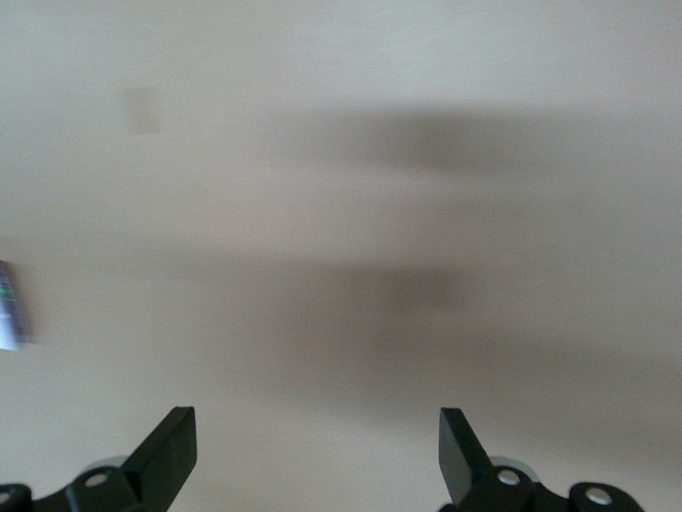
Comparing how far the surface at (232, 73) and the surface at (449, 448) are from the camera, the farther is the surface at (232, 73).
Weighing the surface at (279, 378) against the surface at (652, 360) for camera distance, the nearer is the surface at (652, 360).
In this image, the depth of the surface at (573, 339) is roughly 28.5 cm.
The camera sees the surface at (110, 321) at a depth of 37.0 cm.
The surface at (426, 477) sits 36.5 cm from the camera.
